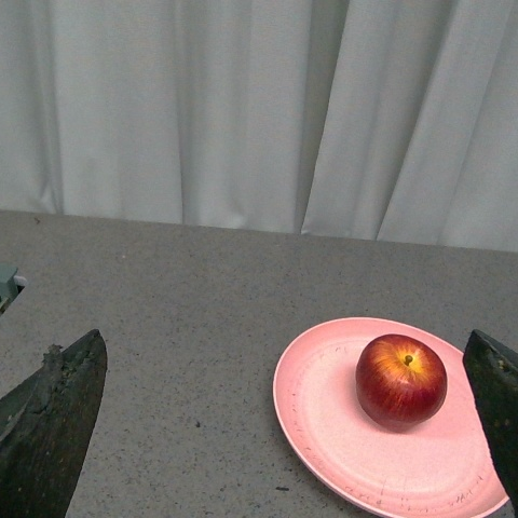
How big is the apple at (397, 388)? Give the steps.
Real size ≈ 8.3 cm
Endpoints: (380, 423), (420, 342)
Size in the image = √((420 - 380)² + (423 - 342)²) = 90 px
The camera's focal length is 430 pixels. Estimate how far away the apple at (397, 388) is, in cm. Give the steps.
Depth = focal length · real size / size in the image = 430 · 8.3 / 90 = 39.7 cm
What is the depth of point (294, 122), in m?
0.627
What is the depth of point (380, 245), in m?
0.720
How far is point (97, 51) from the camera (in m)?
0.601
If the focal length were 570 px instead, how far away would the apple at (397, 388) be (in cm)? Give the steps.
Depth = focal length · real size / size in the image = 570 · 8.3 / 90 = 52.6 cm
